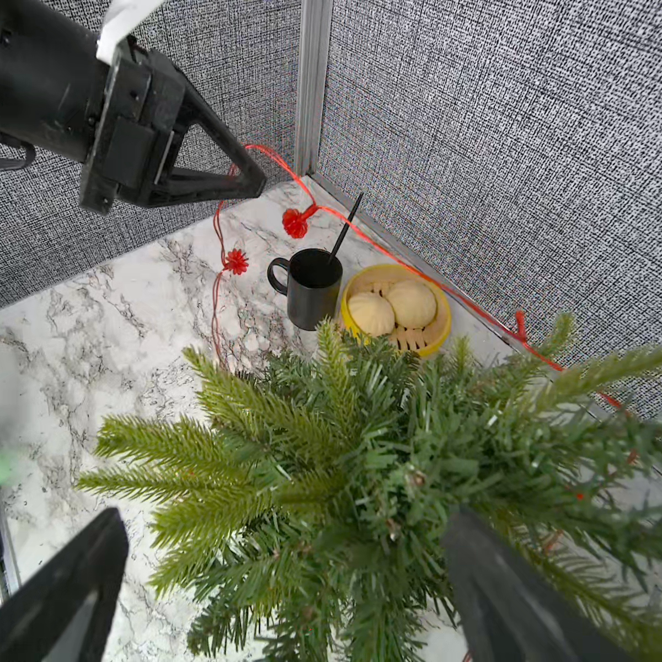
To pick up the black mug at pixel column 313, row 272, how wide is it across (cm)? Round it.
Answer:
around 9cm
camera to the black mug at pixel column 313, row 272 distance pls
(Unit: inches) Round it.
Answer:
around 24in
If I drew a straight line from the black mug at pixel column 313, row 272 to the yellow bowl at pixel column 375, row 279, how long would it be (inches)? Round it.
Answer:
around 4in
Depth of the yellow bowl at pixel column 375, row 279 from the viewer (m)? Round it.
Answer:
around 0.62m
